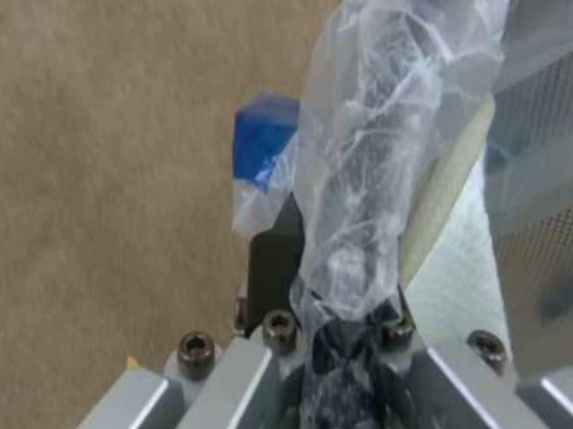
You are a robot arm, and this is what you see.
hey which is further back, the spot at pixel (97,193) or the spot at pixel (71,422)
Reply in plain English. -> The farther one is the spot at pixel (97,193).
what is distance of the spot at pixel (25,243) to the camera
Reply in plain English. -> The spot at pixel (25,243) sits about 0.388 m away.
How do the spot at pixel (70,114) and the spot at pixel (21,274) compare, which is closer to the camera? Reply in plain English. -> The spot at pixel (21,274) is nearer.
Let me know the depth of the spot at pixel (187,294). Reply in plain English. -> I'd say 0.432 m.
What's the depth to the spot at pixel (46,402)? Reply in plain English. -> The depth is 0.355 m.
